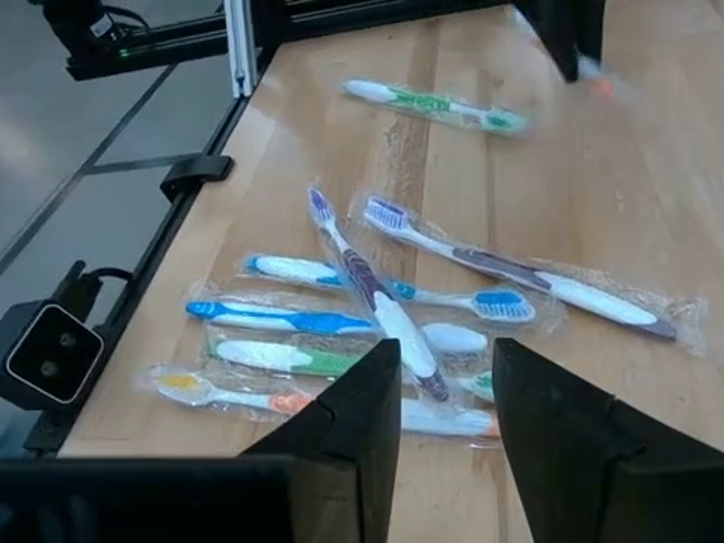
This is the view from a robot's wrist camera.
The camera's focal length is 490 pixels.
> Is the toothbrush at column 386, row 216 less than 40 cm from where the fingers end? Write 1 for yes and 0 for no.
1
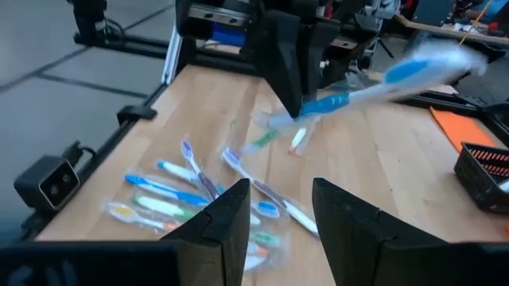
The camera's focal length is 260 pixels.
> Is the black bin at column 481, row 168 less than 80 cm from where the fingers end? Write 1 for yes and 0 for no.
1
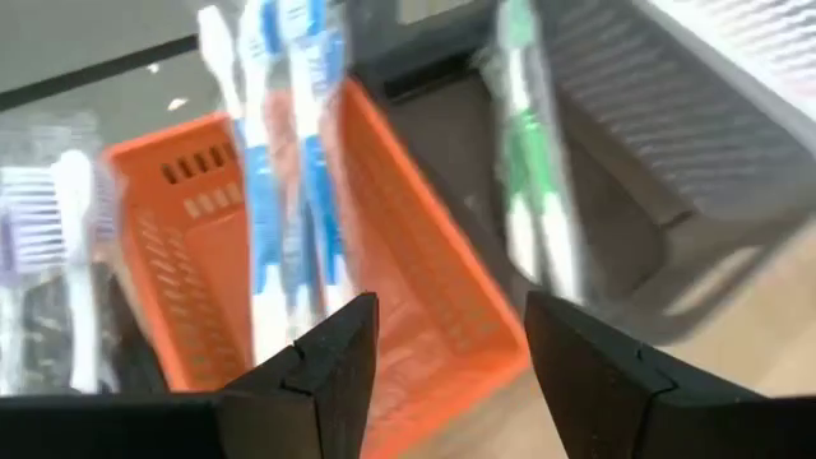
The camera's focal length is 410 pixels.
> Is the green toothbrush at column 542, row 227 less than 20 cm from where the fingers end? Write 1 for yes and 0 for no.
1
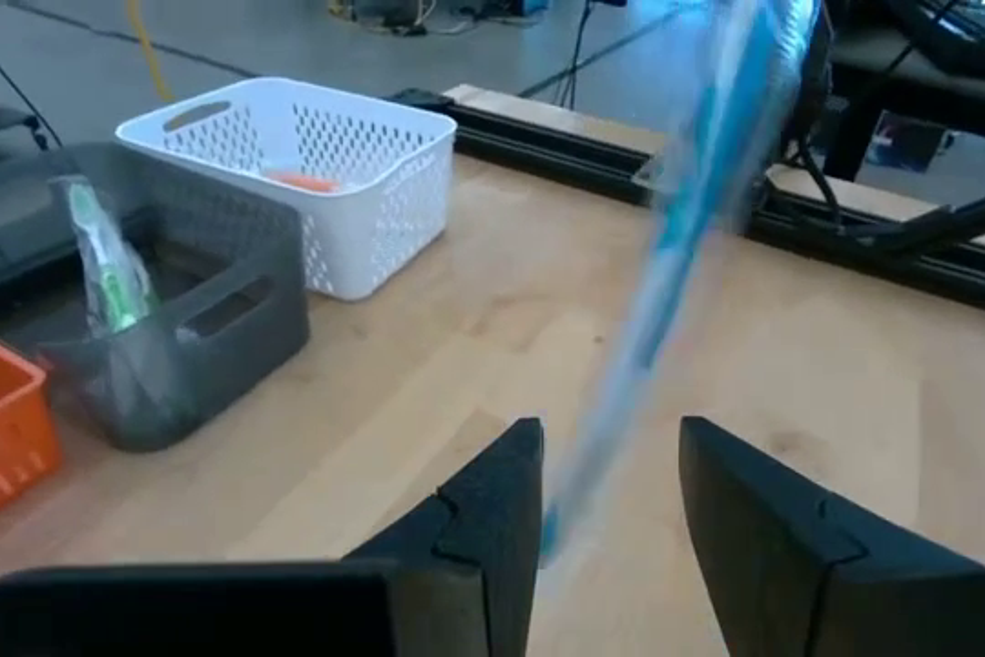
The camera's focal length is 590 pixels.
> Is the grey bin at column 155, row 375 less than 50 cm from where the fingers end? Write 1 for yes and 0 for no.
1
